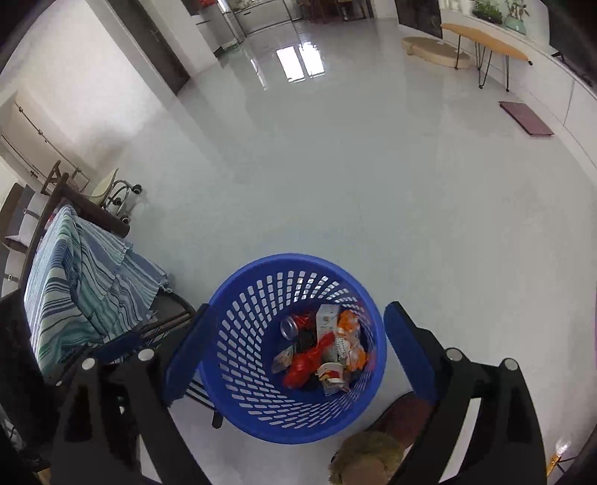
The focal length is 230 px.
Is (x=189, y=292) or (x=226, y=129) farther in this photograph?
(x=226, y=129)

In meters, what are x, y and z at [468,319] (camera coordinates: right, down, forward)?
(0.382, 0.162, 0.395)

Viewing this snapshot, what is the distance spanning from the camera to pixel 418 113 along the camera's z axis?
0.72 meters

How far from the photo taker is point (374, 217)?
581 mm

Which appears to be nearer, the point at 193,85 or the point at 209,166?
the point at 209,166

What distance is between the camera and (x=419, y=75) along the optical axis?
0.87 metres

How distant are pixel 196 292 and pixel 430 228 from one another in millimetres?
691

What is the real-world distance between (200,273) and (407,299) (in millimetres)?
596

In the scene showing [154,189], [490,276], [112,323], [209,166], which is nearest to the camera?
[112,323]

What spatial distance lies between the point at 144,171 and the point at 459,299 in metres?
1.75

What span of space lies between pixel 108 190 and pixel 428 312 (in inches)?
55.35

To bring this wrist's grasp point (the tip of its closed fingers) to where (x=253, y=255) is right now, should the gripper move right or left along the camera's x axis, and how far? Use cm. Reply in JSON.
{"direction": "left", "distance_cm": 12.8}

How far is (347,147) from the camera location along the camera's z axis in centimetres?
73.1

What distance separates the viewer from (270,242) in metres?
0.65

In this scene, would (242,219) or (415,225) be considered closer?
(415,225)

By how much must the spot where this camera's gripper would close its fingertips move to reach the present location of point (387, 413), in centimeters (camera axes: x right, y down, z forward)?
(17.4, 28.9, 20.8)

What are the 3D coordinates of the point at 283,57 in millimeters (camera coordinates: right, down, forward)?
(-142, -1735, 1561)

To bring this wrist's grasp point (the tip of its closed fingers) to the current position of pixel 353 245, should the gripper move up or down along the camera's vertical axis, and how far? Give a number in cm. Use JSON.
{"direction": "up", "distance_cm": 4.2}

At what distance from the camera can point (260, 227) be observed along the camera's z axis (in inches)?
26.95

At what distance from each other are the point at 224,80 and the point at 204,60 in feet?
4.89

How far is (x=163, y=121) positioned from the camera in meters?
1.68

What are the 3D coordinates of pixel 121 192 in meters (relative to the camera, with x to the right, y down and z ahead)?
(-1.129, -0.351, 1.116)

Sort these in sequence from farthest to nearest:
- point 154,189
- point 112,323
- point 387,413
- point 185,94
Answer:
point 185,94 → point 154,189 → point 387,413 → point 112,323

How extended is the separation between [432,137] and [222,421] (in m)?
1.10

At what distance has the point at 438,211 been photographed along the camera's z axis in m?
0.53

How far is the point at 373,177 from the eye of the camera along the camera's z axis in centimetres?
64.0

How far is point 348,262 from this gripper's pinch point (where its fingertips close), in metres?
0.44
